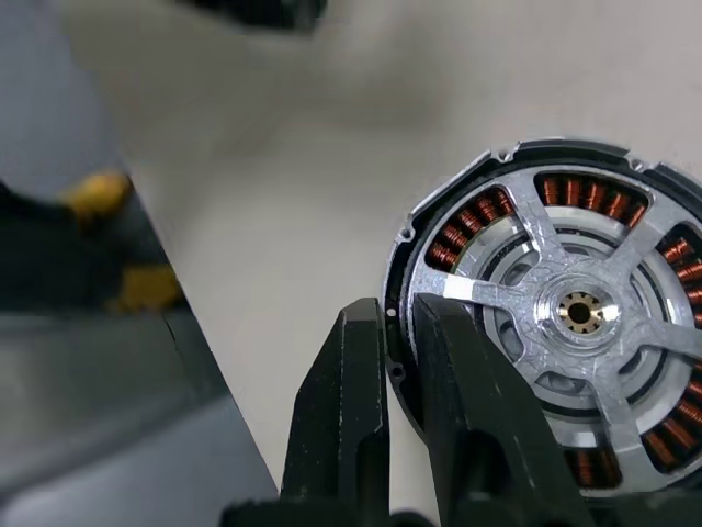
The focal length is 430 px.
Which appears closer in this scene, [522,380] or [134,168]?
[522,380]

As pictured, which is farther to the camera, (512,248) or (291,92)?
(291,92)

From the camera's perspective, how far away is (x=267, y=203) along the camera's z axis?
0.147 meters

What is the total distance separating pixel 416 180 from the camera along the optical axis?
0.466 ft

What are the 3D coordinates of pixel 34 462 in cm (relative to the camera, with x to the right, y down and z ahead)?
(-15.8, 10.1, 21.8)

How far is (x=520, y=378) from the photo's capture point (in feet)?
0.228

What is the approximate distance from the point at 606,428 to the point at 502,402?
0.042m

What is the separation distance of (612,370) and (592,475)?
0.073 feet

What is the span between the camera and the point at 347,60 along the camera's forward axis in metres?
0.154

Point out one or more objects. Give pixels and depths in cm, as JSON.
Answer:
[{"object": "housing", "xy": [565, 313], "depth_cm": 9.3}]

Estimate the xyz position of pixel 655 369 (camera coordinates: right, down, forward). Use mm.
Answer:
(68, 23, 93)

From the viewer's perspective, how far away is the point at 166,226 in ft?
0.493

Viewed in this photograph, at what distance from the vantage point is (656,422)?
0.298 ft

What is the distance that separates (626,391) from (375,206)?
0.278ft

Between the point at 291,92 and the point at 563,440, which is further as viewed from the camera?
the point at 291,92

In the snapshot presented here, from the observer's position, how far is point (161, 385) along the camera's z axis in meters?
0.270

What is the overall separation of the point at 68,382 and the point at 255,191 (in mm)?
173

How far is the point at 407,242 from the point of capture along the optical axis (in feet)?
0.342
